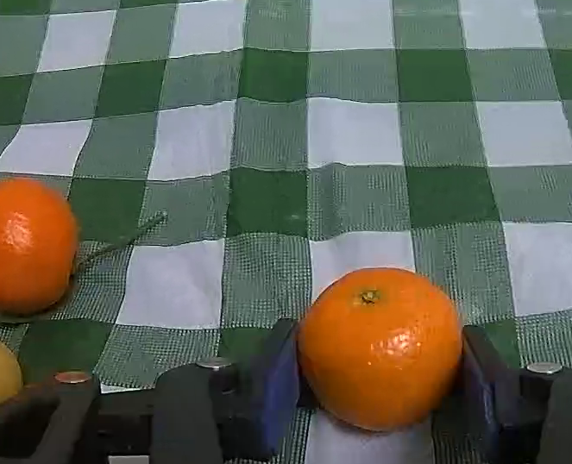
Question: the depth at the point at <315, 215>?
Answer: Approx. 0.199 m

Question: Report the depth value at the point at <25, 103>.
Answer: Approx. 0.250 m

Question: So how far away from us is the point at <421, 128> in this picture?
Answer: Approx. 0.220 m

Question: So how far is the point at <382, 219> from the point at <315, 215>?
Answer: Approx. 0.021 m

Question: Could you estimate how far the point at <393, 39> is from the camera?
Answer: Approx. 0.243 m

